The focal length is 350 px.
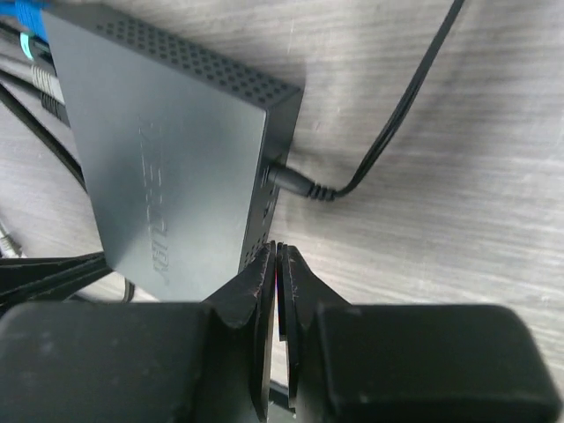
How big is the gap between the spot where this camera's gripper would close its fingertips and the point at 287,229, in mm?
19

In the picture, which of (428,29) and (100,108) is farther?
(100,108)

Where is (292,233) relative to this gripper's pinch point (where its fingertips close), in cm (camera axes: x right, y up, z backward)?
(0.7, 0.7, -1.6)

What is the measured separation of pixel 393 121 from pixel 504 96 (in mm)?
31

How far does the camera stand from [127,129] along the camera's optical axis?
139 mm

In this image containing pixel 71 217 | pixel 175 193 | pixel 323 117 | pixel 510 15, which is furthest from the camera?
pixel 71 217

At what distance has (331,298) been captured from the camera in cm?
8.7

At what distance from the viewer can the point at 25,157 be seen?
263 millimetres

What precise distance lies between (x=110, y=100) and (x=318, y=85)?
81 mm

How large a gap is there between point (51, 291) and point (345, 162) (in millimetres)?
188

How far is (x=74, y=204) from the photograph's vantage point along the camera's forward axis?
0.267 meters

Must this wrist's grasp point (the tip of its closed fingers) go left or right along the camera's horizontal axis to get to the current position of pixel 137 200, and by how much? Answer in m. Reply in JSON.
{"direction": "left", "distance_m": 0.067}

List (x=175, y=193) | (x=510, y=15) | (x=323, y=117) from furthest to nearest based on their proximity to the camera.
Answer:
(x=175, y=193) > (x=323, y=117) > (x=510, y=15)

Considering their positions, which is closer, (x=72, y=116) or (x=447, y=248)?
(x=447, y=248)

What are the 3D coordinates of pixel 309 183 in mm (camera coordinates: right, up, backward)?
(10, 10, -127)

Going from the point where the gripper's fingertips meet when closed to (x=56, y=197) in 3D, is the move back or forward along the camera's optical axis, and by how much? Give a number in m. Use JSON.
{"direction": "forward", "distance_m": 0.126}

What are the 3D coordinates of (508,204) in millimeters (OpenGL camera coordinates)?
(72, 2, -109)

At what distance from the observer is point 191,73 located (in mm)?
112

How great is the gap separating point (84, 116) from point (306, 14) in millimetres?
103

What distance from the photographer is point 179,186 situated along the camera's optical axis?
143mm

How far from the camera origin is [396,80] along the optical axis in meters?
0.105

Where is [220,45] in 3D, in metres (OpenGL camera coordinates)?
(-0.023, 0.062, -0.128)

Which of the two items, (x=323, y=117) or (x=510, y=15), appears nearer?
(x=510, y=15)

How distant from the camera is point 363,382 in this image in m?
0.030

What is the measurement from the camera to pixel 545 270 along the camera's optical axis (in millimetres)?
115

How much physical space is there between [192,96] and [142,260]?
0.389 feet

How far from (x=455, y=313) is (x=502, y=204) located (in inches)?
3.68
